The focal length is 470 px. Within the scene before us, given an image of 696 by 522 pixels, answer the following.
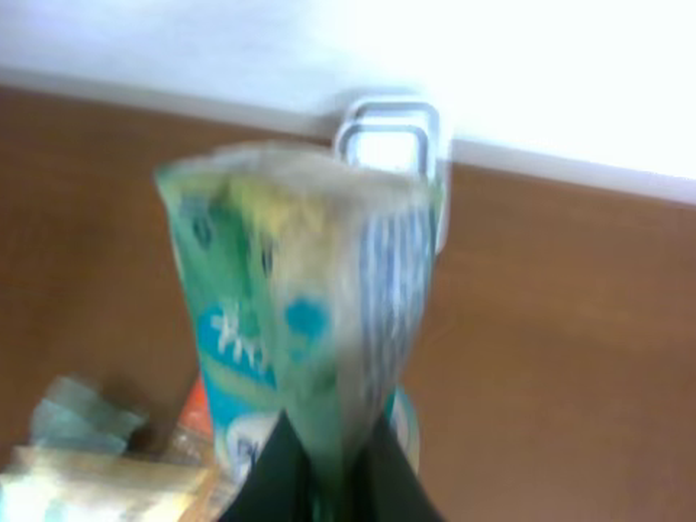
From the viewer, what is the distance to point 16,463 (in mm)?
410

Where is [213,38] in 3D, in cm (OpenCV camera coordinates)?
(-12.6, -20.9, 43.4)

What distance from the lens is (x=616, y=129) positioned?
40.4cm

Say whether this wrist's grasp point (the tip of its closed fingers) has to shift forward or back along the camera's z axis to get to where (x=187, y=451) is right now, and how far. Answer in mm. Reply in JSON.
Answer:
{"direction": "forward", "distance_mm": 271}

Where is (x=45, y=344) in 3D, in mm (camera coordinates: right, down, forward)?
(-299, 83, 452)

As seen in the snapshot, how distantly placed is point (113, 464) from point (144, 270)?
0.650 ft

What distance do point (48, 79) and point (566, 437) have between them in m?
0.694

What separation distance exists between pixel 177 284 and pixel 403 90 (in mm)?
285

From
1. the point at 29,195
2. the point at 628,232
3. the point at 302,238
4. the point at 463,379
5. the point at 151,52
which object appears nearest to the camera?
the point at 302,238

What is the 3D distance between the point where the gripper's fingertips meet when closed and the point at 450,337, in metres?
0.336

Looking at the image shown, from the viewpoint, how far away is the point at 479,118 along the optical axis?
0.435m

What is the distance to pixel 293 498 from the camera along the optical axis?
61mm

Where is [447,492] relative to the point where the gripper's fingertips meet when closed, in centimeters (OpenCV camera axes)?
(8.1, 14.6, 27.5)

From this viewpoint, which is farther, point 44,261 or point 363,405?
point 44,261

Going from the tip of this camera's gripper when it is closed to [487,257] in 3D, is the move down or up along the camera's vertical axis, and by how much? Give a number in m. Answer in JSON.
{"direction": "up", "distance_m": 0.038}

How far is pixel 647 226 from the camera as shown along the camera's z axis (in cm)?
43.5

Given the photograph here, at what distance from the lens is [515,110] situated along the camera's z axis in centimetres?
41.6

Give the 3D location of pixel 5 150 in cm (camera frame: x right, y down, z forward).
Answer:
(-42.1, -13.6, 55.7)

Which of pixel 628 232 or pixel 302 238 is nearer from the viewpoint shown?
pixel 302 238

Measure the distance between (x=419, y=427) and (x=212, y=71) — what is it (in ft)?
1.306

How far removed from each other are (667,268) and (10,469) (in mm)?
610

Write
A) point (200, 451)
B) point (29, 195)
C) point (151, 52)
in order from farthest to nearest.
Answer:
point (29, 195), point (151, 52), point (200, 451)

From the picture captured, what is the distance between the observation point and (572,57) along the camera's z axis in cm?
35.1

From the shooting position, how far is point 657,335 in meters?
0.399

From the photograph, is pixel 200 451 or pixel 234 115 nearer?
pixel 200 451

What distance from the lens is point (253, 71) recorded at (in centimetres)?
46.3

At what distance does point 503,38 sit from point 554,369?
0.265 meters
